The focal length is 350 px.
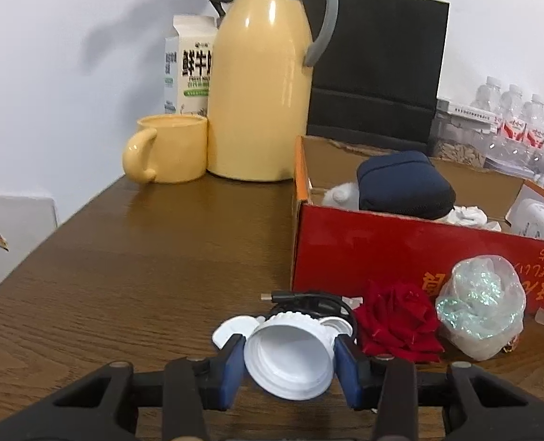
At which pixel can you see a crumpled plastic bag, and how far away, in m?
[481, 309], 0.168 m

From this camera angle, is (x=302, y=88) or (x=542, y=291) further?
(x=302, y=88)

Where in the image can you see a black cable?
[308,302]

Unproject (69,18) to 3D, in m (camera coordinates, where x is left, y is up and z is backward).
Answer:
(0.460, 0.469, -0.607)

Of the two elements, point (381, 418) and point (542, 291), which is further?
point (542, 291)

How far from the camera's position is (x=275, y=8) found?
390 millimetres

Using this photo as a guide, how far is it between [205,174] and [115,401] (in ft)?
1.394

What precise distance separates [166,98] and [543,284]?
556 mm

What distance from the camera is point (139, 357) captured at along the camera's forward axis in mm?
178

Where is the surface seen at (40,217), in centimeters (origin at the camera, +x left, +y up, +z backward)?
(61.7, 2.4, -79.6)

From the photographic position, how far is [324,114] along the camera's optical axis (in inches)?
22.41

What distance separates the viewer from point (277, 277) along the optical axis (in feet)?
0.865

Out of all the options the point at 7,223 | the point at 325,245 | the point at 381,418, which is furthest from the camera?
the point at 7,223

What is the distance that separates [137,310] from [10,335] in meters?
0.093

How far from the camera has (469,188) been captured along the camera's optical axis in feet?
1.377

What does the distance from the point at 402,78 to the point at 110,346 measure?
56.3cm

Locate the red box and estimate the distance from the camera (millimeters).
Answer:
(388, 247), 211 millimeters

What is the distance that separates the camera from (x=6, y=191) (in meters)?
0.779

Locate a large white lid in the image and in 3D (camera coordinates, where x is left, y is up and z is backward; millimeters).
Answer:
[291,361], at (-8, -60, -143)

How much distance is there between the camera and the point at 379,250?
0.213 m

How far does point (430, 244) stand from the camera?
0.208 meters
